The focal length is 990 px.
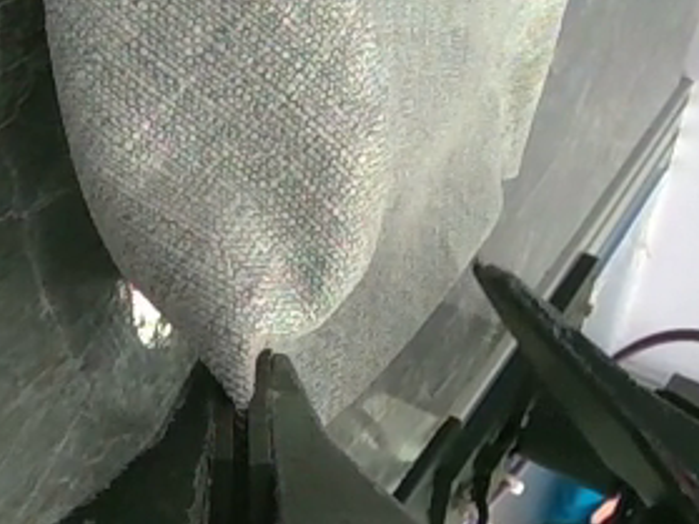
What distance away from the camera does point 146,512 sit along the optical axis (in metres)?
0.084

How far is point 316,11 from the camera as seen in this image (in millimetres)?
140

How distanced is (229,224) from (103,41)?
3.3cm

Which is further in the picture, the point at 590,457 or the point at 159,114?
the point at 590,457

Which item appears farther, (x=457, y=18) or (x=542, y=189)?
(x=542, y=189)

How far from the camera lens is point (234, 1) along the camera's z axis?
13.3 cm

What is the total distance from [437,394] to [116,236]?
0.290 metres

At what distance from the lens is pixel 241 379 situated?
0.128m

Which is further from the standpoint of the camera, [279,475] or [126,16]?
[126,16]

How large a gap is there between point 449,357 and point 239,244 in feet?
0.902

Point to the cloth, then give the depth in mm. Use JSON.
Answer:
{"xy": [264, 23], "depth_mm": 137}

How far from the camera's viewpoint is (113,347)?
0.183 m

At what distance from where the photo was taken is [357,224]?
0.160 m

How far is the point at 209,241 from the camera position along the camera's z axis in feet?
0.475

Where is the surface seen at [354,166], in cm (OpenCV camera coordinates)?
(0.0, -1.5, 15.3)

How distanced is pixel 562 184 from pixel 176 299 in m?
0.357

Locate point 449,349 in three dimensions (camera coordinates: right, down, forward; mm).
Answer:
(40, 36, 408)

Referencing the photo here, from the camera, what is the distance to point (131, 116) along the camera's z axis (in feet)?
0.442
